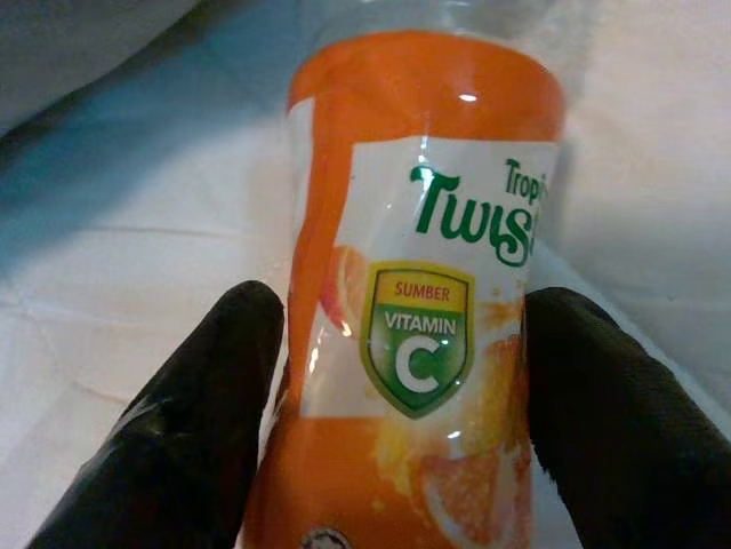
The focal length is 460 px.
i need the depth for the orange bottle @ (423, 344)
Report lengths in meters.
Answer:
0.072
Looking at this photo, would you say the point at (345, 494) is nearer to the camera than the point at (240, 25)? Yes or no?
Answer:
yes
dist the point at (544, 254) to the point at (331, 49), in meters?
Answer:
0.070
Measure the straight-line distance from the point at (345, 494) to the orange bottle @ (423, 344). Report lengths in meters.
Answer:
0.024
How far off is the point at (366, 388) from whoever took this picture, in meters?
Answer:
0.071
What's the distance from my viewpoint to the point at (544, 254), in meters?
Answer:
0.116
